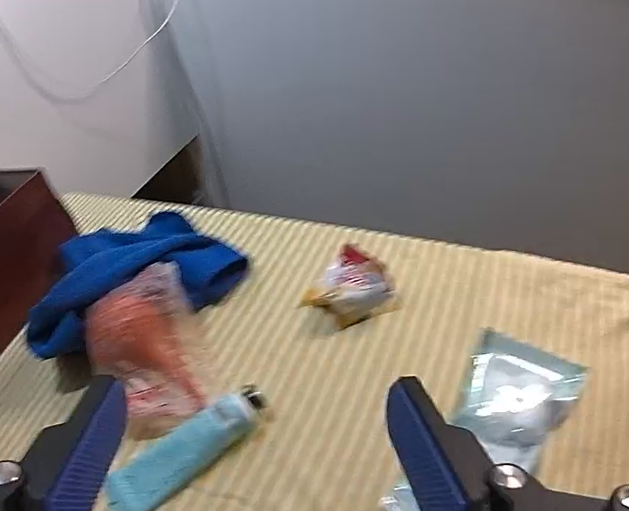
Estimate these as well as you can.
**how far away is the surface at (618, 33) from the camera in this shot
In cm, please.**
42 centimetres.

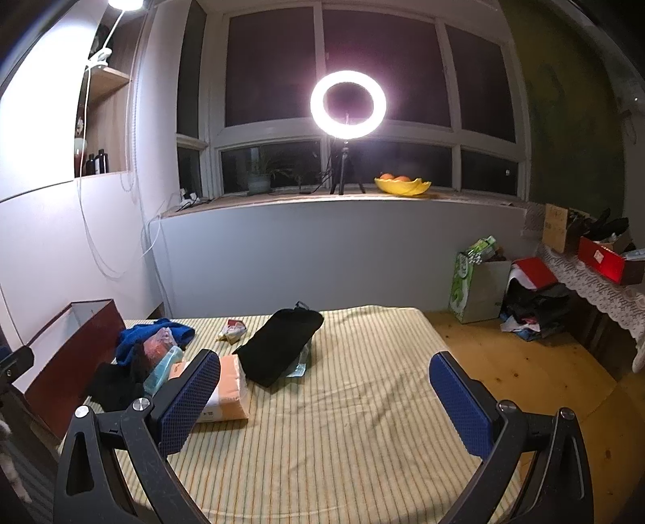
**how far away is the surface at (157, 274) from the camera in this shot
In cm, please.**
80 centimetres.

